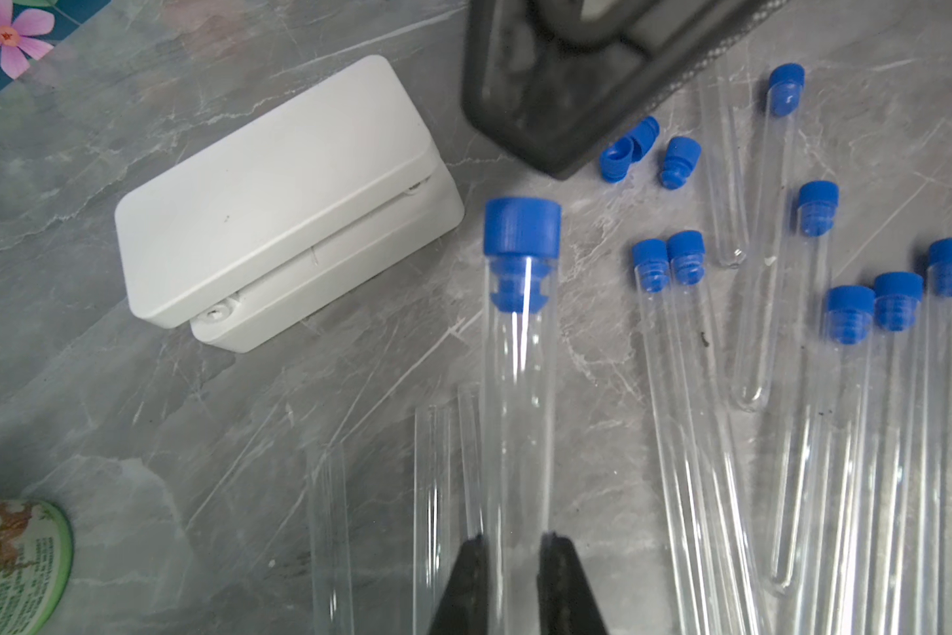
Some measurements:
Lengthwise, the shut white box comes in at around 14.0 centimeters.
Between the grey marbled tabletop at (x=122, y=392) and the shut white box at (x=279, y=189), the distance is 14.6 centimeters.
